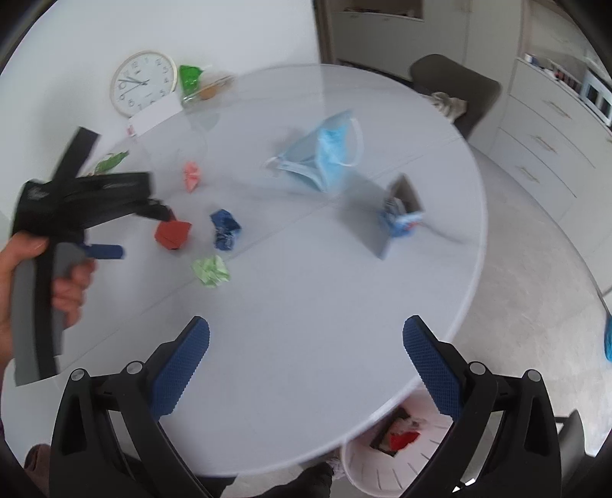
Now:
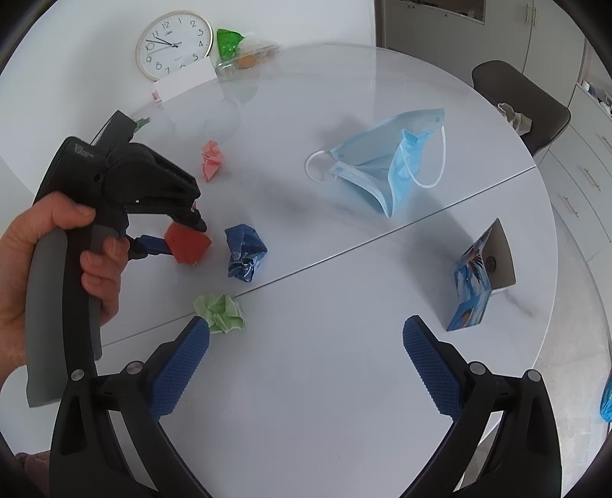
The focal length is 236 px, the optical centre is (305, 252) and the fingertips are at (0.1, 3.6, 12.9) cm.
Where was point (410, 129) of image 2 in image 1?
[331, 127]
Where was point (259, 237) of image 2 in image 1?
[234, 219]
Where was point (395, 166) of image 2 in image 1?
[324, 156]
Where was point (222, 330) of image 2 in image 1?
[215, 283]
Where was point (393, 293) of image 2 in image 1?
[334, 240]
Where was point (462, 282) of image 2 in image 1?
[384, 223]
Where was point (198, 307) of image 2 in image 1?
[196, 269]
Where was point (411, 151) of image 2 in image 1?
[333, 143]
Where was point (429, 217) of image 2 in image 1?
[357, 187]
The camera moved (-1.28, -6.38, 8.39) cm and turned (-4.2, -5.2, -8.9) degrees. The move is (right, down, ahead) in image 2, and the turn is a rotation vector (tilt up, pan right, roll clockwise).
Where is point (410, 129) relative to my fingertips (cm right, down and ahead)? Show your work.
In image 1: (331, 127)
Lens distortion: too large to triangulate
Depth by eye ≈ 20.0 cm
Right of the camera ≈ 10.7 cm
Down from the camera ≈ -12.5 cm
Offset = (right, down, depth) − fingertips = (10.7, -12.5, 20.0) − (0.1, 3.6, 12.9) = (10.6, -16.1, 7.1) cm
Between the fingers? no
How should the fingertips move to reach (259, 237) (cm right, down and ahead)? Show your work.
In image 1: (234, 219)
Lens distortion: small
Corrected for the turn = (234, 219) rotated by (4.2, 5.2, 8.9) degrees = (263, 193)
Shift in y = 193 − 237 = -44 px
Pixels from centre = 193 − 252 = -59 px
Depth = (focal length × move down − pixels from centre × move ahead) / shift = (236 × (-6.38) − (-59) × 8.39) / (-44) = (-1505.68 − (-495.01)) / (-44) = -1010.67 / (-44) = 23.0 cm
Right of the camera = (x − centre x) × depth / focal length = (259 − 305) × 23.0 / 236 = -4.5 cm
Down from the camera = (y − centre y) × depth / focal length = (237 − 252) × 23.0 / 236 = -1.5 cm
Offset = (right, down, depth) − fingertips = (-4.5, -1.5, 23.0) − (0.1, 3.6, 12.9) = (-4.6, -5.1, 10.1) cm
Between the fingers? no
